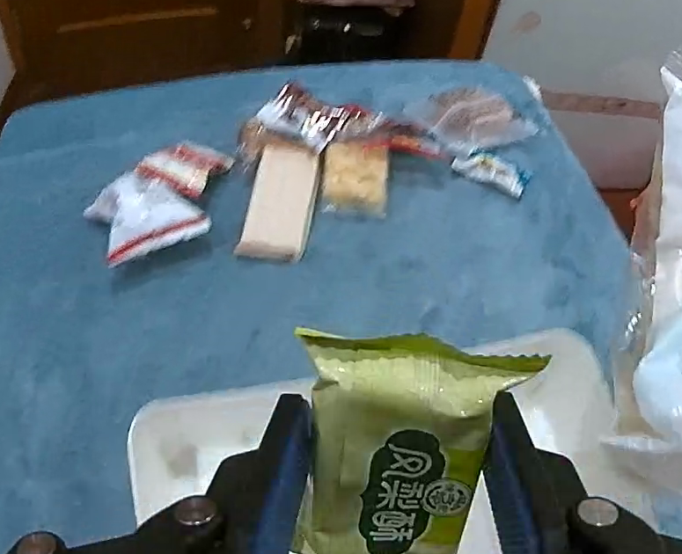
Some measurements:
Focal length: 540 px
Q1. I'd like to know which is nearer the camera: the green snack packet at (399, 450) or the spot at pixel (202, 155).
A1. the green snack packet at (399, 450)

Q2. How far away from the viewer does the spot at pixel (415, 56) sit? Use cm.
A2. 120 centimeters

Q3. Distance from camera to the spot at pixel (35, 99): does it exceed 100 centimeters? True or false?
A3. true

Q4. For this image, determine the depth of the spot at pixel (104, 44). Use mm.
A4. 1498 millimeters

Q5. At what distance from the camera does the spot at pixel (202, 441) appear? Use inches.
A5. 14 inches

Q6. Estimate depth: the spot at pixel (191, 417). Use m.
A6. 0.33 meters

